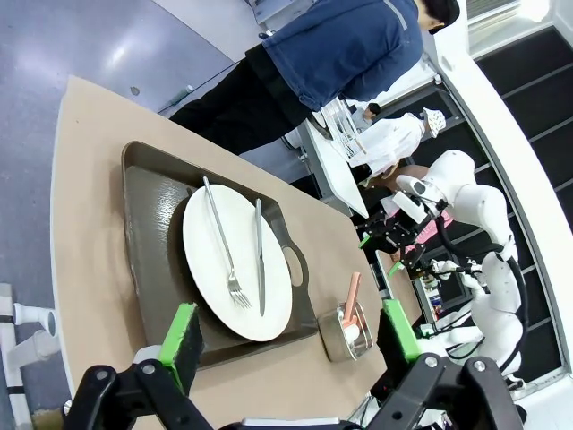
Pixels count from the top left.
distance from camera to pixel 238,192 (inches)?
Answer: 22.6 inches
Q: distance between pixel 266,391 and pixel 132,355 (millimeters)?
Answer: 225 millimeters
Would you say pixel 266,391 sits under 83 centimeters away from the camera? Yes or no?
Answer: Yes
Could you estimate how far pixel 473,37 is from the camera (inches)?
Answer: 136.6 inches
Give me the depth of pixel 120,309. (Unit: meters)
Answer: 0.296 meters
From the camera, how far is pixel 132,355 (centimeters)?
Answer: 28.2 centimeters
